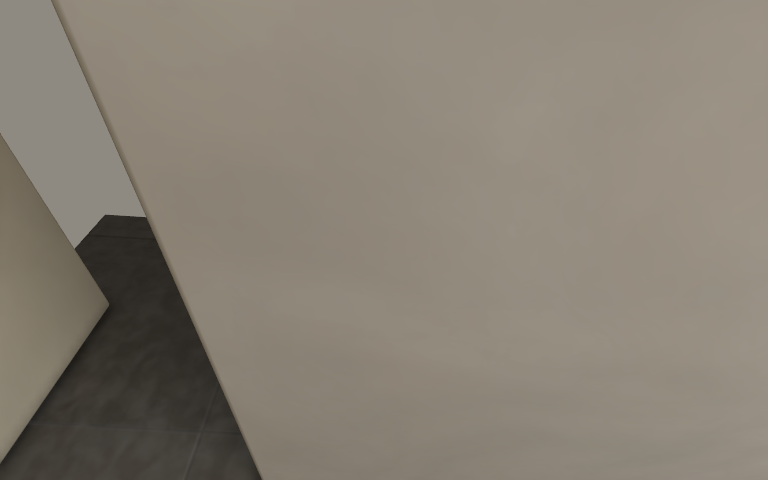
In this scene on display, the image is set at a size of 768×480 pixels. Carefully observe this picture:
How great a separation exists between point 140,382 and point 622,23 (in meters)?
1.025

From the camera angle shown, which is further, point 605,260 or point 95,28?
point 605,260

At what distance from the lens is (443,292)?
34.0 centimetres

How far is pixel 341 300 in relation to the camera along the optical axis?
1.152ft

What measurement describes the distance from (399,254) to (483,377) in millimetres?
209

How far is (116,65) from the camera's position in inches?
8.64

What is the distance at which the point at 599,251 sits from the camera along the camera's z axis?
30.3 centimetres

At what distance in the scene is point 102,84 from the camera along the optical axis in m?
0.227

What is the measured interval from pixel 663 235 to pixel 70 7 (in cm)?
39.4

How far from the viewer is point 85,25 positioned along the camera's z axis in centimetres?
20.6

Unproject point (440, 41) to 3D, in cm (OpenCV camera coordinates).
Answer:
(3.0, -10.4, 20.7)

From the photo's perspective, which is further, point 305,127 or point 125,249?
point 125,249

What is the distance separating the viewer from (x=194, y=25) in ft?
0.672

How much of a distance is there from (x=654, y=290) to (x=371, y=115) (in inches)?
10.98

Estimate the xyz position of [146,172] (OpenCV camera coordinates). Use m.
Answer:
(-0.160, -0.046, 0.266)

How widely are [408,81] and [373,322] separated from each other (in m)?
0.226

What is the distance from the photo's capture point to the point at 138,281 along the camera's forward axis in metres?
1.074

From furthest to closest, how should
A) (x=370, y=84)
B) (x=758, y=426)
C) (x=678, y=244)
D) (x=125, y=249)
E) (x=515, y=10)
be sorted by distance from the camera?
(x=125, y=249) > (x=758, y=426) > (x=678, y=244) > (x=370, y=84) > (x=515, y=10)

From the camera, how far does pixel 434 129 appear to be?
24.0 centimetres

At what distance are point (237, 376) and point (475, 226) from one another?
0.325 meters

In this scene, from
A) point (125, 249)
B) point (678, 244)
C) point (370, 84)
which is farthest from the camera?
point (125, 249)

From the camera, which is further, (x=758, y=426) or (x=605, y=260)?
(x=758, y=426)

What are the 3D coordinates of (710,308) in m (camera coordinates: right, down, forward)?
(0.285, 0.060, 0.345)
